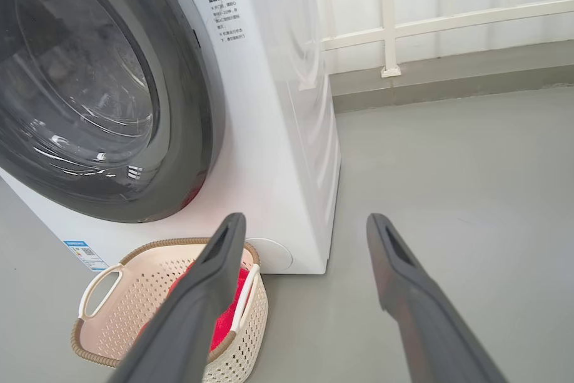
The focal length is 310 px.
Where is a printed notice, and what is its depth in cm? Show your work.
Pixel: (78, 246)
Opposite edges: (72, 241), (102, 270)
Span in pixels = √((102 - 72)² + (270 - 241)²) = 42 px
Real span ≈ 10.0 cm
Depth = focal length · real span / span in pixels = 310 · 10.0 / 42 = 73.8 cm
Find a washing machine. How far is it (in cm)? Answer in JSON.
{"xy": [189, 23], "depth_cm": 32.7}
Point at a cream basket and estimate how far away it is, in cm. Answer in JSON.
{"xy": [153, 265], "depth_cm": 62.7}
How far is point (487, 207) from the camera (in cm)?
68.1
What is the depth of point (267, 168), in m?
0.461
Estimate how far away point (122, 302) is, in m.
0.575
